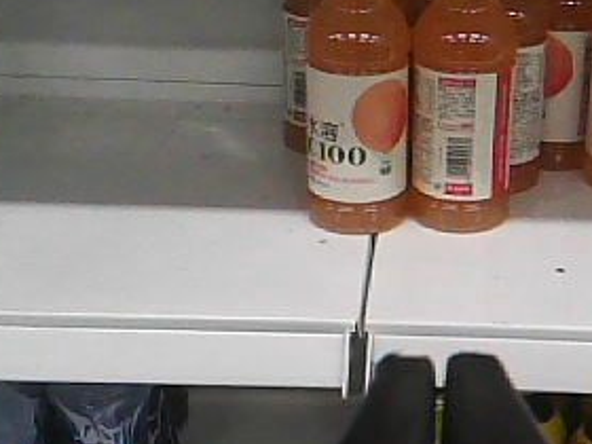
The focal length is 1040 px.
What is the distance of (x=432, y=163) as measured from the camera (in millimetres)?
630

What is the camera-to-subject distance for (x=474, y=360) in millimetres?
115

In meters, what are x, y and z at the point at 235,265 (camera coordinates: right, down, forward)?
(-0.034, 0.025, 0.616)

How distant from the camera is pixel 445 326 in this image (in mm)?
549

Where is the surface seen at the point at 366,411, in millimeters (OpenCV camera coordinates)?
(7, 18, 102)

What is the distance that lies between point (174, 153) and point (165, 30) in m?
0.13

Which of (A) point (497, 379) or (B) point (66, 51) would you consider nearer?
(A) point (497, 379)

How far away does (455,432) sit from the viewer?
0.320 feet

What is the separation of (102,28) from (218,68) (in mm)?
95

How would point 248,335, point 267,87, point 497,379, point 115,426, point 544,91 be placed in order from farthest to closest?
point 267,87
point 115,426
point 544,91
point 248,335
point 497,379

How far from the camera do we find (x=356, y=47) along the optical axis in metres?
0.60

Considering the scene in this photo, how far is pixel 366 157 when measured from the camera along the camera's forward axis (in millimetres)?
622

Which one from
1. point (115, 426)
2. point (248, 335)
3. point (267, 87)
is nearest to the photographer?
point (248, 335)

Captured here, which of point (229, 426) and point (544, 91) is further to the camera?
point (229, 426)

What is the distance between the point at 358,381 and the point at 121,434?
0.28 metres

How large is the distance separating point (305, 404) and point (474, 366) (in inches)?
34.39

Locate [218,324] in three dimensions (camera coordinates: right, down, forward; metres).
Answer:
(-0.040, 0.054, 0.562)

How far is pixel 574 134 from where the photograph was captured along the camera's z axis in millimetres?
717

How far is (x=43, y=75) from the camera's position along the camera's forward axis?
34.52 inches

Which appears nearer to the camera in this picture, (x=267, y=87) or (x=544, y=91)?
(x=544, y=91)

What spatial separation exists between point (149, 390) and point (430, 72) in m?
0.34

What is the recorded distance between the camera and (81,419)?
76.1 cm

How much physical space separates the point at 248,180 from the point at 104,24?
22.0cm
